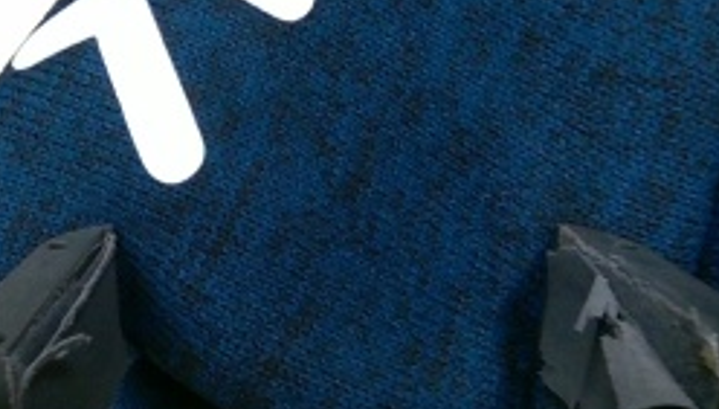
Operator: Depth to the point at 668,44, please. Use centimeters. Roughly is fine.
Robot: Roughly 13 centimeters from the viewpoint.
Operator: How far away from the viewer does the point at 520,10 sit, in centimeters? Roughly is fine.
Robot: 13 centimeters.
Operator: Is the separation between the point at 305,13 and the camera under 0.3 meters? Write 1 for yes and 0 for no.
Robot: 1
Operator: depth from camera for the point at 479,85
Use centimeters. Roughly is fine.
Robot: Around 13 centimeters.
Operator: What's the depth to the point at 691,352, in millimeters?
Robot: Close to 73 millimeters.
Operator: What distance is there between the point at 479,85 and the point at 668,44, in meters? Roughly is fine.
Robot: Looks like 0.04 meters.
